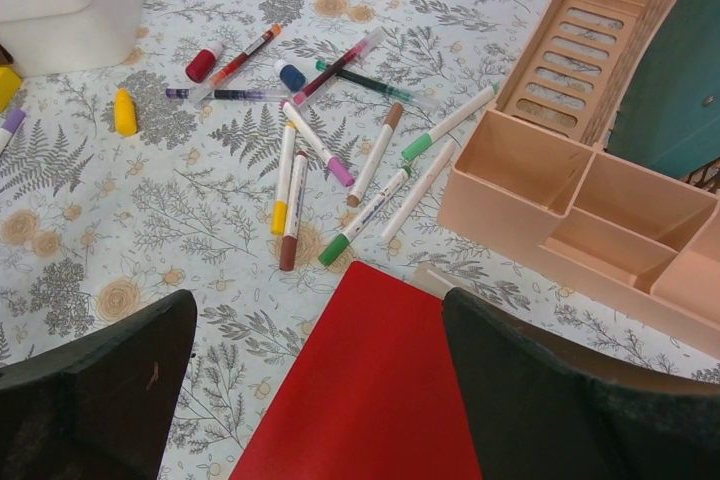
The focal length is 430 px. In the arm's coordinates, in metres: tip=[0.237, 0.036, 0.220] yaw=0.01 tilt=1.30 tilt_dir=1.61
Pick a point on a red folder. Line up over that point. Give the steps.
Red folder: at (365, 420)
Where the gripper would land: (351, 374)
Gap right in the image ≈ 0.009 m
Gap up in the image ≈ -0.032 m
Image right, in the arm's axes = (cos(yaw), sin(yaw)) = (cos(0.01), sin(0.01)) = (1.000, 0.010)
Image up, in the arm's axes = (-sin(yaw), cos(yaw)) = (-0.010, 1.000)
Move = gap right * image right + gap up * image up = 0.009 * (1.000, 0.010) + (-0.032) * (-0.010, 1.000) = (0.009, -0.032) m
Goal = tip + move = (0.237, 0.036) + (0.009, -0.032) = (0.246, 0.004) m
Length of the move = sqrt(0.009^2 + (-0.032)^2) = 0.033 m
Lined up to begin with (within 0.02 m)? 0.033 >= 0.02, so no
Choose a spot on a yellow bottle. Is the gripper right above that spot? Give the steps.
Yellow bottle: at (124, 107)
Where the gripper would land: (351, 374)
Gap right in the image ≈ -0.238 m
Gap up in the image ≈ 0.283 m
Image right, in the arm's axes = (cos(yaw), sin(yaw)) = (cos(0.01), sin(0.01)) = (1.000, 0.010)
Image up, in the arm's axes = (-sin(yaw), cos(yaw)) = (-0.010, 1.000)
Move = gap right * image right + gap up * image up = -0.238 * (1.000, 0.010) + 0.283 * (-0.010, 1.000) = (-0.241, 0.281) m
Goal = tip + move = (0.237, 0.036) + (-0.241, 0.281) = (-0.004, 0.317) m
Length of the move = sqrt((-0.241)^2 + 0.281^2) = 0.370 m
Lined up (within 0.02 m)? 0.370 >= 0.02, so no
